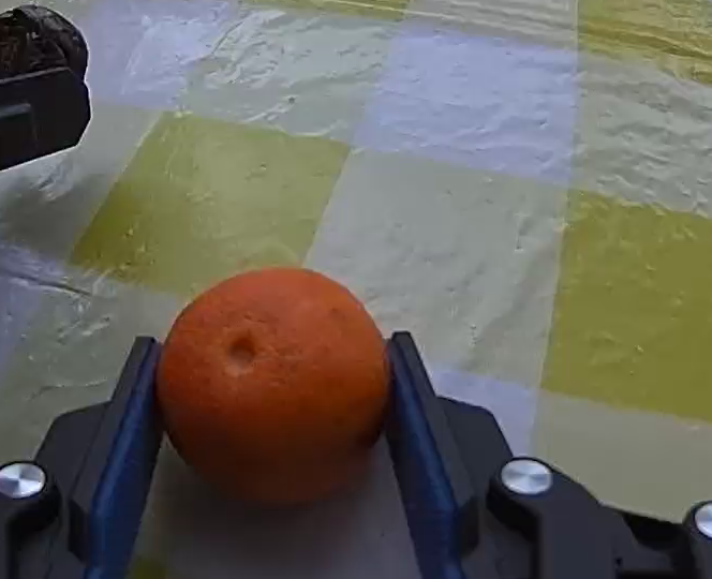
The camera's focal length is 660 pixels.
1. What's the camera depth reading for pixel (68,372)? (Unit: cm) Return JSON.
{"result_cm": 14}
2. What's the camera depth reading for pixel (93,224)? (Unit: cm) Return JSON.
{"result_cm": 16}
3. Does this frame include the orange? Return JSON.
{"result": true}
